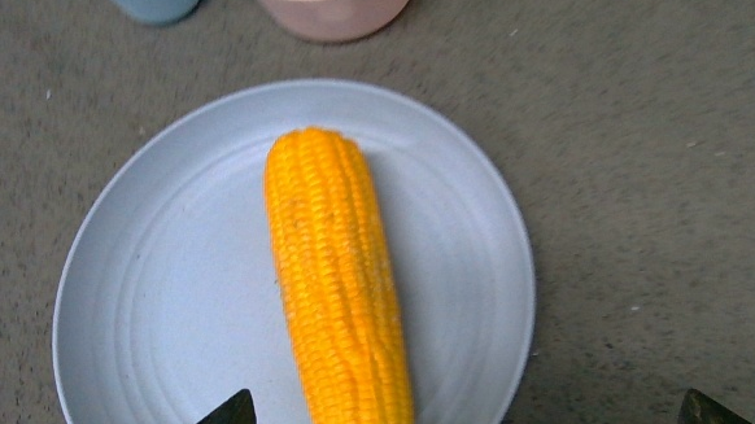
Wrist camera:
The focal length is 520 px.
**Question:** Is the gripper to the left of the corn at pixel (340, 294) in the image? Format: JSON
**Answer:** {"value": false}

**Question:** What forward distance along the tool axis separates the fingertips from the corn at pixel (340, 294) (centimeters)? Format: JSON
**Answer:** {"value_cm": 10.2}

